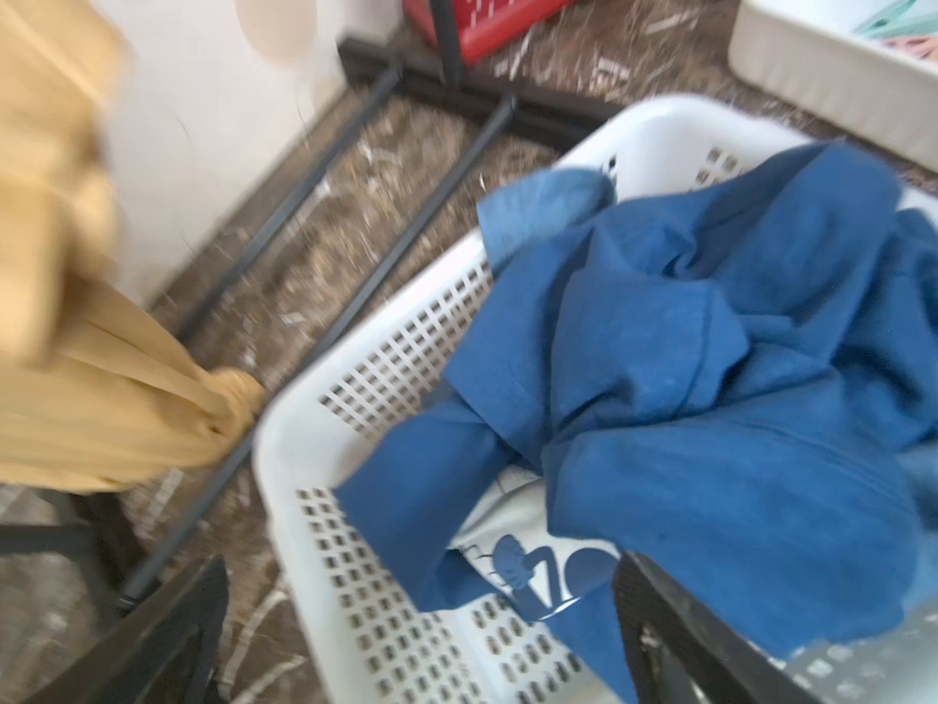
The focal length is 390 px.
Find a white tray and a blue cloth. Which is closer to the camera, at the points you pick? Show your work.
White tray: at (393, 653), depth ≈ 21.1 cm
Blue cloth: at (553, 199), depth ≈ 24.1 cm
Compare the depths: 21.1 < 24.1
Closer to the camera: white tray
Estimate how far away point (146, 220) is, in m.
0.485
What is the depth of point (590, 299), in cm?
15.9
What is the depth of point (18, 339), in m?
0.088
